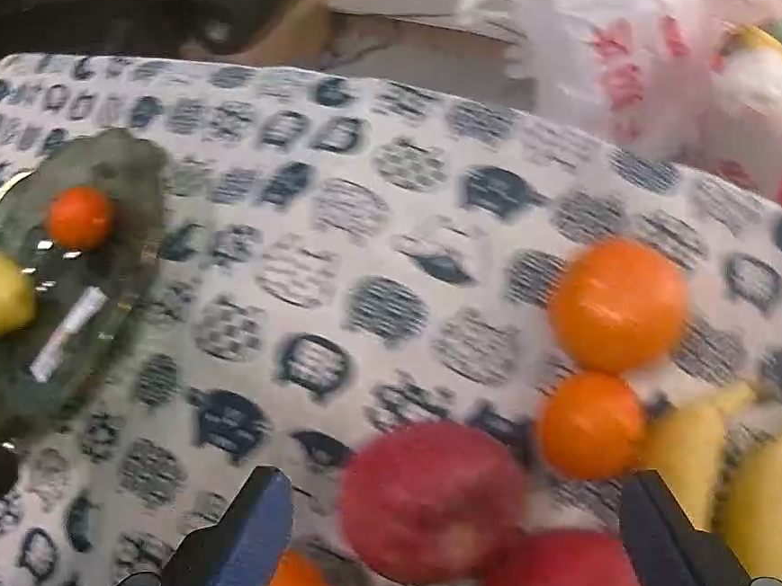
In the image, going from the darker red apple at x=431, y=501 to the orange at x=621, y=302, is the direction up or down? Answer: up
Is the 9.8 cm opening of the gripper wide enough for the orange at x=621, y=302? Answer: yes
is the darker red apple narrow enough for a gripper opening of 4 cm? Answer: no
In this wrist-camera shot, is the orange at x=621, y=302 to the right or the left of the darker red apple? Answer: right
